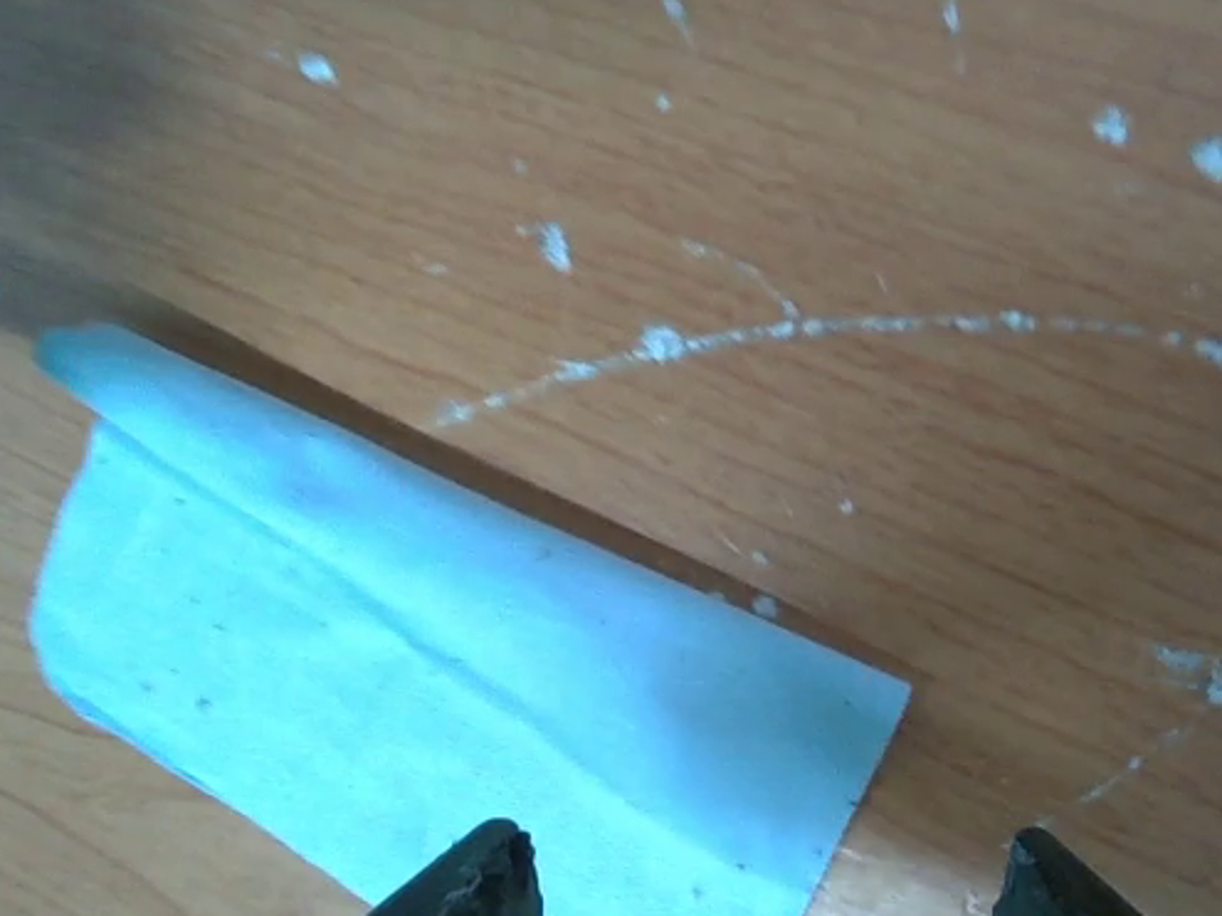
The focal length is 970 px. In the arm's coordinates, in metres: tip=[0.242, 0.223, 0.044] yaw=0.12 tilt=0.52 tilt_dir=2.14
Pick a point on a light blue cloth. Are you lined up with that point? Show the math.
Light blue cloth: pixel (376, 660)
Spot straight below the gripper: (828, 778)
Error right in the picture ≈ -0.068 m
Error up in the picture ≈ 0.013 m
Picture right, in the arm's axes = (cos(yaw), sin(yaw)) = (cos(0.12), sin(0.12)) = (0.993, 0.120)
Picture up, in the arm's axes = (-sin(yaw), cos(yaw)) = (-0.120, 0.993)
Move = error right · picture right + error up · picture up = -0.068 · (0.993, 0.120) + 0.013 · (-0.120, 0.993) = (-0.069, 0.005) m
Target = tip + move = (0.242, 0.223) + (-0.069, 0.005) = (0.173, 0.228) m
Length of the move = √((-0.069)² + 0.005²) = 0.069 m
Lined up (within 0.02 m)? 0.069 ≥ 0.02, so no
